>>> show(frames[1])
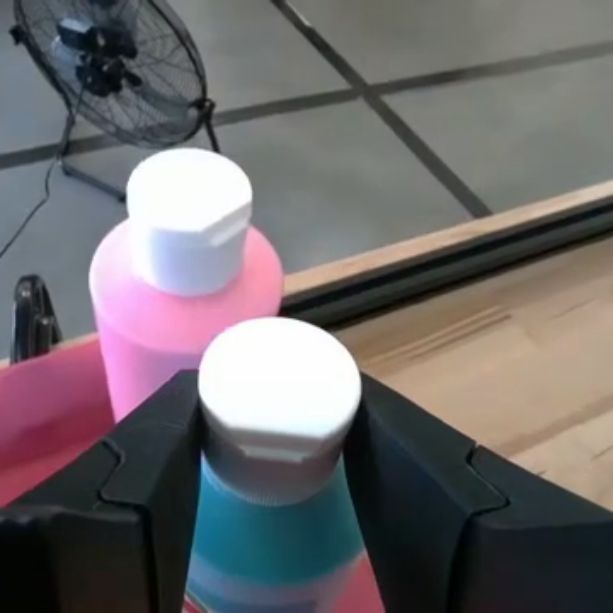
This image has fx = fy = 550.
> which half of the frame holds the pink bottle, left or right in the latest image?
Left
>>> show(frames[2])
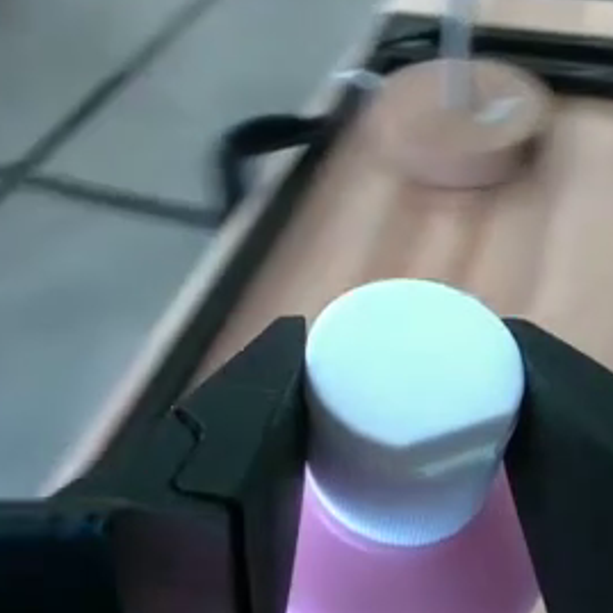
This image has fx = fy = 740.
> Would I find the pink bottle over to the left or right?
Right
